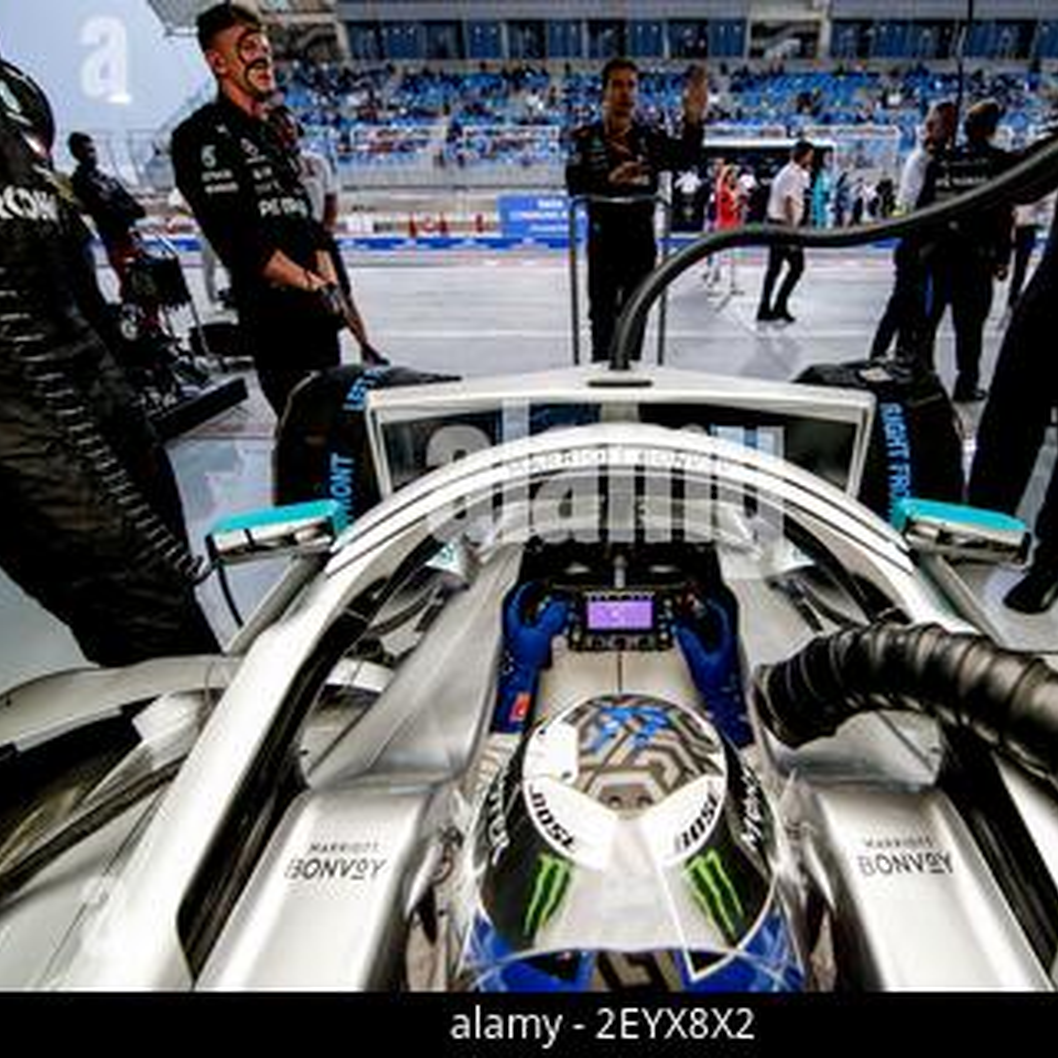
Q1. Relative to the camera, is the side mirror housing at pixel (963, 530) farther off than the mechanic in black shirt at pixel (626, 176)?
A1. no

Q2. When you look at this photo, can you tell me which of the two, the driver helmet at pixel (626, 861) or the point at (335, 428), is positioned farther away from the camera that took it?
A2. point at (335, 428)

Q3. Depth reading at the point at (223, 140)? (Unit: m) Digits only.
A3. 2.41

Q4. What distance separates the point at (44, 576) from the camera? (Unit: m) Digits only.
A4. 1.52

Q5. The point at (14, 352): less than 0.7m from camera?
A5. no

